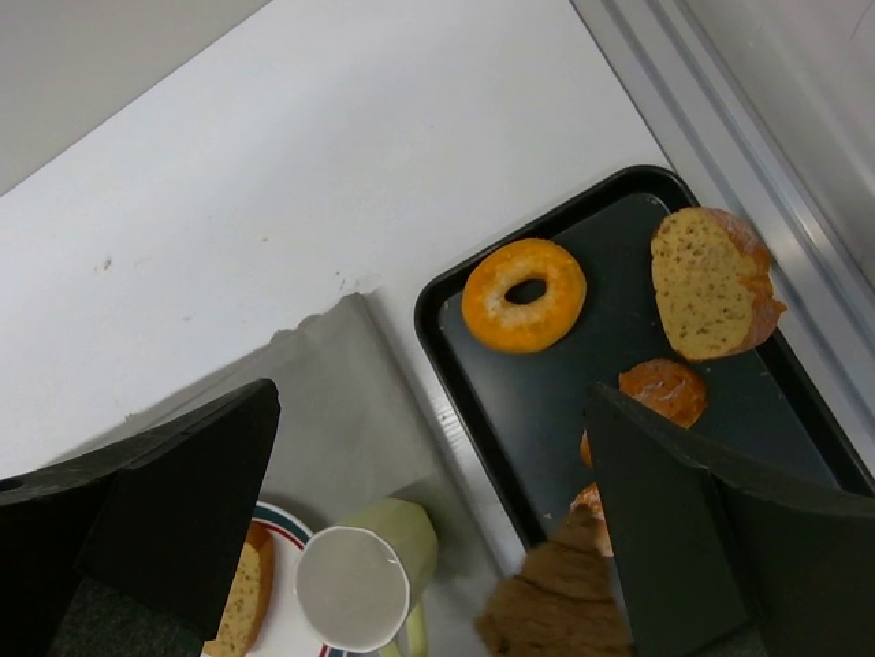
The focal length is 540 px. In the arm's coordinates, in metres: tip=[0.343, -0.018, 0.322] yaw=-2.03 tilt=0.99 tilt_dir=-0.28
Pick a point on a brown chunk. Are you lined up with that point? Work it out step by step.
Brown chunk: pixel (554, 617)
Going straight down, the gripper lands at: (546, 383)
Offset right in the image ≈ 0.022 m
Offset up in the image ≈ -0.106 m
Image right, in the arm's axes = (cos(yaw), sin(yaw)) = (cos(-2.03), sin(-2.03)) = (-0.443, -0.896)
Image up, in the arm's axes = (-sin(yaw), cos(yaw)) = (0.896, -0.443)
Move = offset right × image right + offset up × image up = 0.022 × (-0.443, -0.896) + (-0.106) × (0.896, -0.443) = (-0.105, 0.027) m
New position = tip + move = (0.343, -0.018) + (-0.105, 0.027) = (0.238, 0.009) m
Length of the move = √((-0.105)² + 0.027²) = 0.108 m
Lined up (within 0.02 m)? 0.108 ≥ 0.02, so no
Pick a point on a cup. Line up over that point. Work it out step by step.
Cup: pixel (358, 587)
Going straight down, the gripper lands at: (546, 383)
Offset right in the image ≈ -0.116 m
Offset up in the image ≈ -0.136 m
Image right, in the arm's axes = (cos(yaw), sin(yaw)) = (cos(-2.03), sin(-2.03)) = (-0.443, -0.896)
Image up, in the arm's axes = (-sin(yaw), cos(yaw)) = (0.896, -0.443)
Move = offset right × image right + offset up × image up = -0.116 × (-0.443, -0.896) + (-0.136) × (0.896, -0.443) = (-0.070, 0.164) m
New position = tip + move = (0.343, -0.018) + (-0.070, 0.164) = (0.273, 0.146) m
Length of the move = √((-0.070)² + 0.164²) = 0.178 m
Lined up before moving (within 0.02 m)? 0.178 ≥ 0.02, so no
